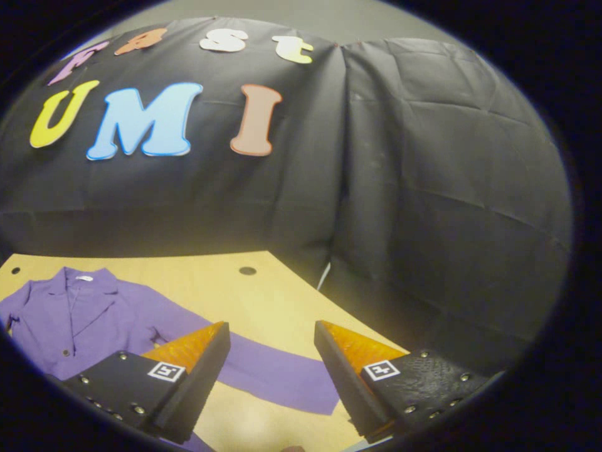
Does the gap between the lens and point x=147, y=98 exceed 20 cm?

yes

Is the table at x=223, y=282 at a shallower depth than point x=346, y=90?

yes

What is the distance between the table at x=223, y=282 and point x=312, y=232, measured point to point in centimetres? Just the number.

42.0

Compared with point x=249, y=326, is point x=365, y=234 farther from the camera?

yes

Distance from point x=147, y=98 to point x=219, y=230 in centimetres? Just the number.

57.2

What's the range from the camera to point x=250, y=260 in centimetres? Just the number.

58.5

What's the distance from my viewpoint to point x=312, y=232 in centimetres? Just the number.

76.5

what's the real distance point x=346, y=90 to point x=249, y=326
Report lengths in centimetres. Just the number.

99.2

